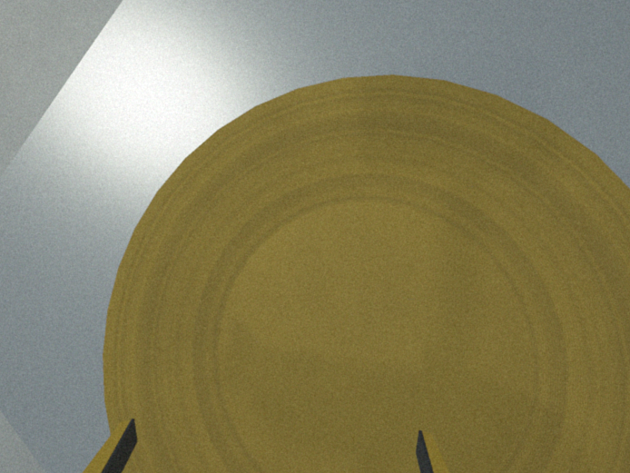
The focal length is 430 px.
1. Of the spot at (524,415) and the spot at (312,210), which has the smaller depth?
spot at (524,415)
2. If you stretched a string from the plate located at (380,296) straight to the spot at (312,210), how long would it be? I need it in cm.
5
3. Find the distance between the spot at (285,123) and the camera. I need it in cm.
20
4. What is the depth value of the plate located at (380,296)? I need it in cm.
19
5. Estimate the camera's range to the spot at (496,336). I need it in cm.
18
